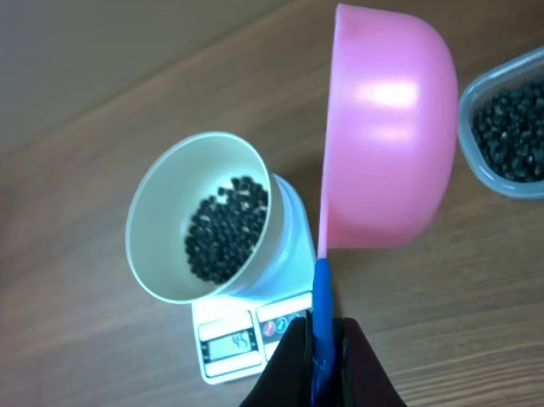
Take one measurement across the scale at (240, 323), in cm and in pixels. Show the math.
Real span ≈ 19.8 cm
Opposite edges: (203, 378), (307, 219)
Span in the image = √((307 - 203)² + (378 - 219)²) = 190 px
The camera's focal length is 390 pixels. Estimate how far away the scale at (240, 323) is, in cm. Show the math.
Depth = focal length × real span / span in the image = 390 × 19.8 / 190 = 40.6 cm
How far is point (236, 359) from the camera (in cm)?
39.5
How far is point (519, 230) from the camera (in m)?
0.35
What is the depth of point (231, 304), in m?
0.41
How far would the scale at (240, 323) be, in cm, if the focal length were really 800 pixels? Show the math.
Depth = focal length × real span / span in the image = 800 × 19.8 / 190 = 83.4 cm
